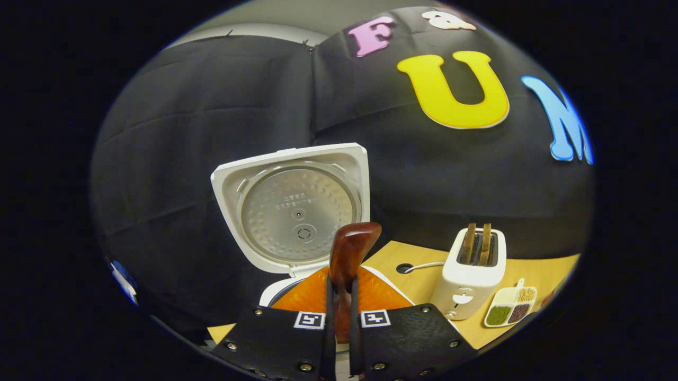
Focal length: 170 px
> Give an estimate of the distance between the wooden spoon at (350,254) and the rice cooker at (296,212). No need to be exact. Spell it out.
fifteen centimetres
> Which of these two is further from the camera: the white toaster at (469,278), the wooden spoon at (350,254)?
the white toaster
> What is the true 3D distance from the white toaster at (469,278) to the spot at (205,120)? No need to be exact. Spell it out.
one hundred two centimetres
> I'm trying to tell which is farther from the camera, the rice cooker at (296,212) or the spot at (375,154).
the spot at (375,154)
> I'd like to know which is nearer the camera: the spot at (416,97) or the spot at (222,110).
the spot at (416,97)
